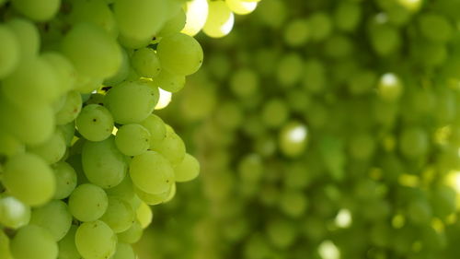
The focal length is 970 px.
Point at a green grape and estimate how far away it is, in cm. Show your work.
Location: (91, 51)
Opposite edges: (67, 32), (117, 70)
Size in the image = sqrt((117 - 67)^2 + (70 - 32)^2) = 63 px
Actual size: about 1.7 cm
Distance from the camera = focal length * actual size / size in the image = 970 * 1.7 / 63 = 26.2 cm
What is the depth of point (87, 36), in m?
0.264
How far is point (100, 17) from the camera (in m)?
0.273
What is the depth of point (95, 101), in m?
0.301
